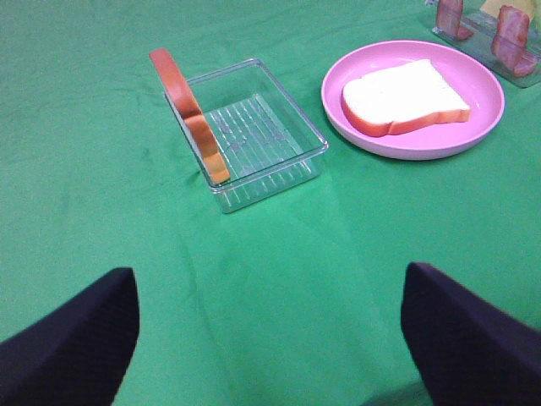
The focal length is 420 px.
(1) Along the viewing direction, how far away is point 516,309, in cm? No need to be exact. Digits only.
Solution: 36
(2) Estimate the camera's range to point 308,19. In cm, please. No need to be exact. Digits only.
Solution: 69
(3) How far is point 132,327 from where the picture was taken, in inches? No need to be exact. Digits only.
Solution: 5
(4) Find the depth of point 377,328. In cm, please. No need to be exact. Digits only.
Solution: 35
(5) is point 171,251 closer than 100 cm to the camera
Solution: Yes.
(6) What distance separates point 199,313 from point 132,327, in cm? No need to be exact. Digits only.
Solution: 27
